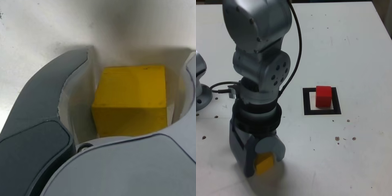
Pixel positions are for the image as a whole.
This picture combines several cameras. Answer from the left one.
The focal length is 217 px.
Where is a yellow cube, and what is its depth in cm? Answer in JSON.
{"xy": [133, 94], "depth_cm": 12.2}
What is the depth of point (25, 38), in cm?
15.2
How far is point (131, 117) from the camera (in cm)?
11.9
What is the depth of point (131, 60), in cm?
14.2
